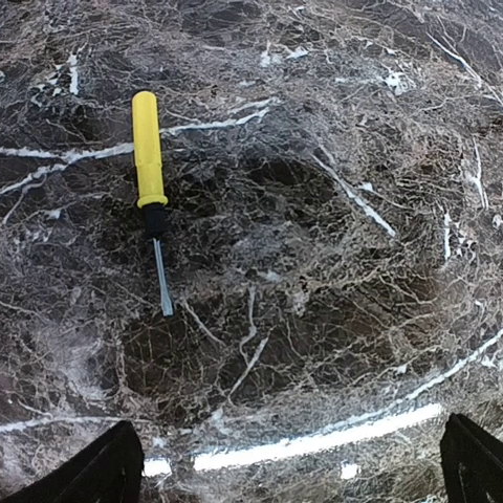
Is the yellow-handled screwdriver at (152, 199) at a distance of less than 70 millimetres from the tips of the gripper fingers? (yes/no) no
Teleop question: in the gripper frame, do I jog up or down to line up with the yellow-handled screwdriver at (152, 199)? up
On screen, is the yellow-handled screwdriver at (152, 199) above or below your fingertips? above
